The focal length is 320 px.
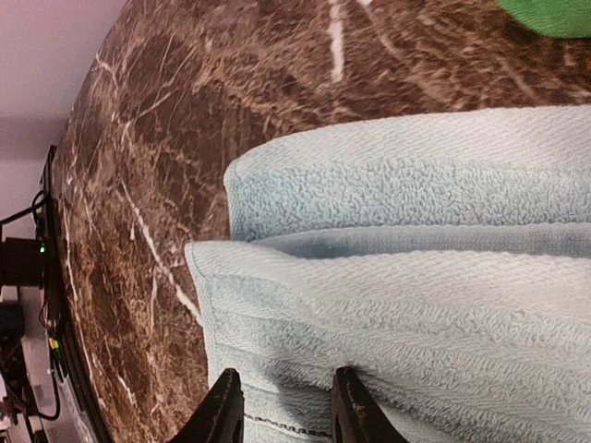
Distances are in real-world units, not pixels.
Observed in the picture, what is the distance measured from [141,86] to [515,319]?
0.856ft

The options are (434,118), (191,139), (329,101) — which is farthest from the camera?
(191,139)

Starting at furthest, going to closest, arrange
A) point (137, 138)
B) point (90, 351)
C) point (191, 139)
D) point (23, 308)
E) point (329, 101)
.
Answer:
point (23, 308) > point (90, 351) > point (137, 138) > point (191, 139) > point (329, 101)

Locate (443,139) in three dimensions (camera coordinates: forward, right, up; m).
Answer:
(0.078, 0.043, 0.023)

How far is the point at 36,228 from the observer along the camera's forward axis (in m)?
0.35

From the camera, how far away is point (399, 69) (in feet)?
0.32

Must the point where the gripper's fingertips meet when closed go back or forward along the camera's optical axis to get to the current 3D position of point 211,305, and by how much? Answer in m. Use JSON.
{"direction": "forward", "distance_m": 0.026}

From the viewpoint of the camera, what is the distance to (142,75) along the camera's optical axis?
0.22 metres

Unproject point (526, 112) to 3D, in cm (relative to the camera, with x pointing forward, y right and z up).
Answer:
(6.5, 6.4, 3.0)

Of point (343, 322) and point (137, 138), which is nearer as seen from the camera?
point (343, 322)

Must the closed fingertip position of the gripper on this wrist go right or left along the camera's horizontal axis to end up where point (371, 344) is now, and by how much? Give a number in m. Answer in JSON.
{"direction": "right", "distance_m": 0.023}

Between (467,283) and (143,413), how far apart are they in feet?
0.70

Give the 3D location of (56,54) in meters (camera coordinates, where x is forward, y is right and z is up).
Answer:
(0.319, -0.323, 0.235)

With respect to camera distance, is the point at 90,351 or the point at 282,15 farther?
the point at 90,351

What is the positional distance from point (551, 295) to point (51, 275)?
1.387 ft

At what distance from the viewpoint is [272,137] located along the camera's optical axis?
0.13 meters

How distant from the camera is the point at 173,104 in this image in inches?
7.01

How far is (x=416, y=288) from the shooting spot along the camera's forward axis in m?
0.07

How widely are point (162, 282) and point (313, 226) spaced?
4.16 inches

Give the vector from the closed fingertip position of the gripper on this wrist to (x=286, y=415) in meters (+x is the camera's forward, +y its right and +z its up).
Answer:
(0.006, 0.000, -0.018)

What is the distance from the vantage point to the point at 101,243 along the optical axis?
8.91 inches

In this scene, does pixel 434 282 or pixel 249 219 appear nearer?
pixel 434 282

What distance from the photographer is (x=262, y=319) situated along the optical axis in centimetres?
10.5

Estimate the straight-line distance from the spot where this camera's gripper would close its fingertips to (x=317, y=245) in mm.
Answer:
46

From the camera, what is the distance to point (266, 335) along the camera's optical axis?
0.10 meters

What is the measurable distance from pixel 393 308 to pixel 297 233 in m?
0.04

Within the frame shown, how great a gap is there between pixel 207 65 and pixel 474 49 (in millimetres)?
138
